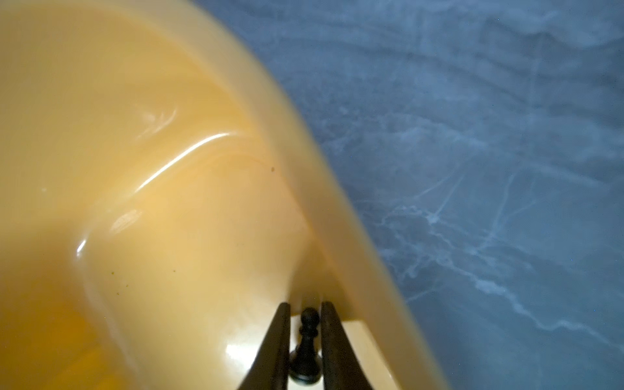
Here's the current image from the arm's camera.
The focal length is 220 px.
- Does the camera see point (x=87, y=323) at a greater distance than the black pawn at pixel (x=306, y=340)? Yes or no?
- Yes.
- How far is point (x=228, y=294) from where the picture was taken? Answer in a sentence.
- Along the camera's viewing axis, point (x=228, y=294) is 10.2 cm out.
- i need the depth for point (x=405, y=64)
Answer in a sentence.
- The estimated depth of point (x=405, y=64) from the camera is 8.3 cm.
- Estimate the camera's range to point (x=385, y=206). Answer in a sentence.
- Looking through the camera, point (x=385, y=206) is about 9.0 cm away.
